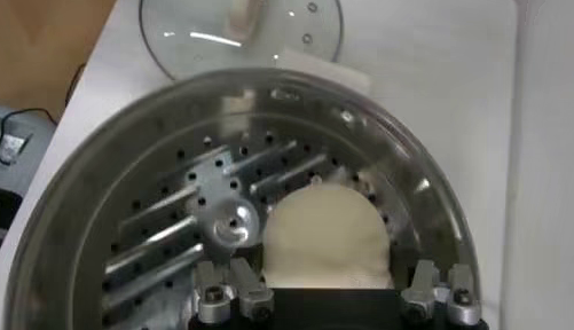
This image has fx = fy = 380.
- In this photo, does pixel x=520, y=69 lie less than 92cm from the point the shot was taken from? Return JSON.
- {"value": true}
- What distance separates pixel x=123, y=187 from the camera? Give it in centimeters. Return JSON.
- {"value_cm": 31.0}
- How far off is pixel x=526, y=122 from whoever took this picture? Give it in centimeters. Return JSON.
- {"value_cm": 53.5}
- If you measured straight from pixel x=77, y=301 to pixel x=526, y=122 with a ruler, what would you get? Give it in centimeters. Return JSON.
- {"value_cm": 59.2}
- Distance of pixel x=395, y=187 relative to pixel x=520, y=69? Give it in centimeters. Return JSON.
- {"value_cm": 42.4}
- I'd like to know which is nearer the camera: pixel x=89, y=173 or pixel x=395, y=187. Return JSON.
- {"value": "pixel x=89, y=173"}
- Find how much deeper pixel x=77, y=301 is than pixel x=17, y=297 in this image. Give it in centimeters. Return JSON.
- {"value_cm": 5.5}
